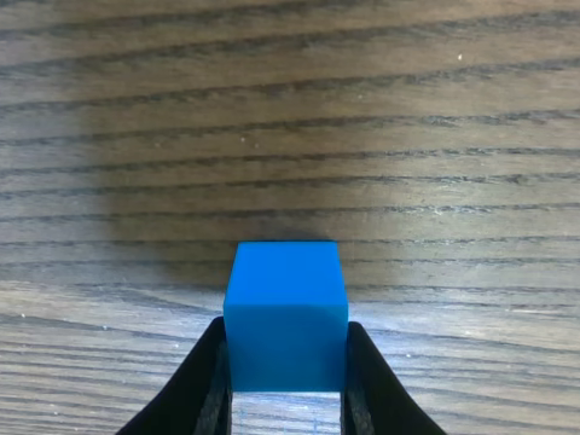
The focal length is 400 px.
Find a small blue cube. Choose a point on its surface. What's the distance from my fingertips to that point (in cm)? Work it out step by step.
Where the fingertips would meet: pixel (285, 343), depth ≈ 9.9 cm
Small blue cube: pixel (284, 297), depth ≈ 8.2 cm
Ahead = object depth - fingertip depth = 8.2 - 9.9 = -1.7 cm
Right of the fingertips ≈ 0.0 cm
Down from the fingertips ≈ -1.5 cm
Distance = √(ahead² + right² + down²) = √((-1.7)² + 0.0² + (-1.5)²) = 2.3 cm
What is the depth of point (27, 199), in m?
0.102
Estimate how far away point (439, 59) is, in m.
0.085
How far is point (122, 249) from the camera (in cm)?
10.7
